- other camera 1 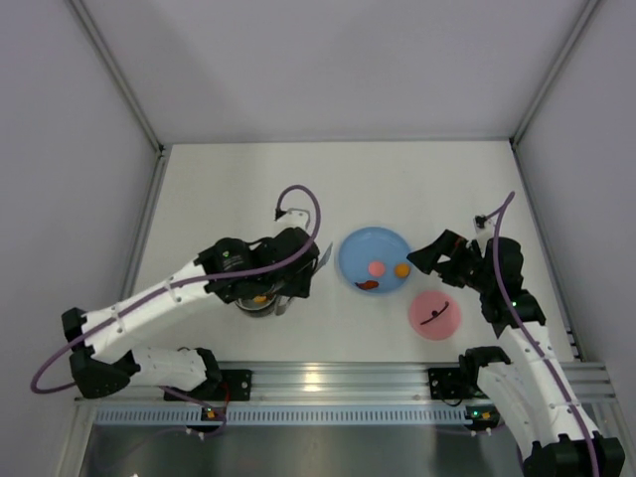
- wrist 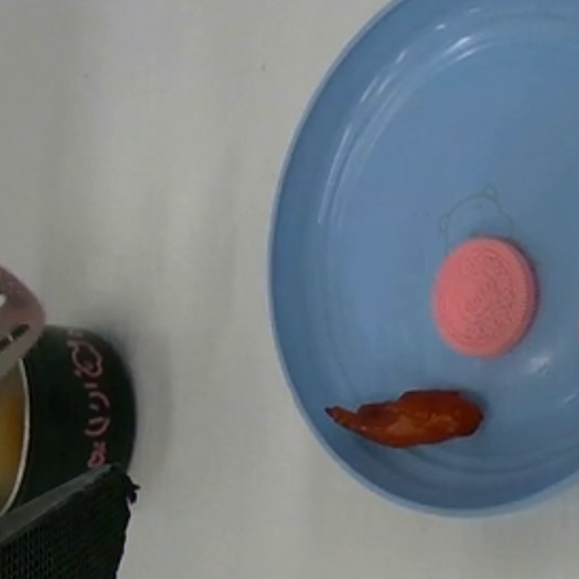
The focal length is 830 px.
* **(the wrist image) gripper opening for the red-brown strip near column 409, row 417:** 20 millimeters
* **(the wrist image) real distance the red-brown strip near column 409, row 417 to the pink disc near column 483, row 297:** 52 millimeters
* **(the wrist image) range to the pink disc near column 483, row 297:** 305 millimeters
